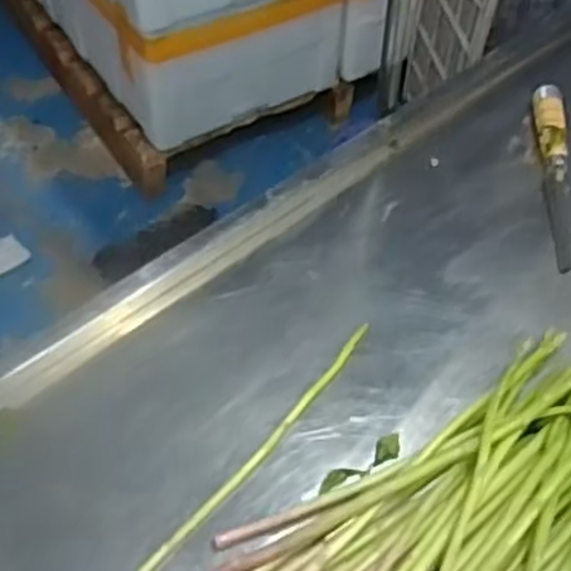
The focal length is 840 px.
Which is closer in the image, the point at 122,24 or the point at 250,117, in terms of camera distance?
the point at 122,24

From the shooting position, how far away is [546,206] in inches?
29.26

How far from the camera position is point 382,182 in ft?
2.481

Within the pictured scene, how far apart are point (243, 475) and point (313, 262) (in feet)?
0.649

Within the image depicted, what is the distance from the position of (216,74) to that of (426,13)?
0.457 meters

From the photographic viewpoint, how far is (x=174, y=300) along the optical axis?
2.197 ft

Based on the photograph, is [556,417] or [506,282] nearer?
[556,417]

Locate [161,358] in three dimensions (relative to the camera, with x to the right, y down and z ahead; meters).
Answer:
(-0.094, 0.056, 0.644)

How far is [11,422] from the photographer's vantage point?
0.605m

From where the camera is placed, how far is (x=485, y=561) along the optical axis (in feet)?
1.663

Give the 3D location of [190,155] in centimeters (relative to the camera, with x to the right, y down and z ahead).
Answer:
(-20.1, -27.7, 181.1)

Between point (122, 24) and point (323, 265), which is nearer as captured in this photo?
point (323, 265)

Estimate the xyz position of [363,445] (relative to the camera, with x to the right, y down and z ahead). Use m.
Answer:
(0.056, 0.114, 0.599)

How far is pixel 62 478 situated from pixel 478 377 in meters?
0.313

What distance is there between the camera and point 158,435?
1.990 feet

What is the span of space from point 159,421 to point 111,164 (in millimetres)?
1325

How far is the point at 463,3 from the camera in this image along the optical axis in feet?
5.125

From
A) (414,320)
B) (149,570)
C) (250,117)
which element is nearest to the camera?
(149,570)

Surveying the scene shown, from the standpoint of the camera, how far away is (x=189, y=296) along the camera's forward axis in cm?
67.5

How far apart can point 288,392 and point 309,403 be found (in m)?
0.021

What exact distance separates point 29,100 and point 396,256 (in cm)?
148.9

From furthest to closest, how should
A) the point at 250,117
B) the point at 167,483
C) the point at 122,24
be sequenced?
the point at 250,117
the point at 122,24
the point at 167,483

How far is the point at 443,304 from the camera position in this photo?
0.682 m
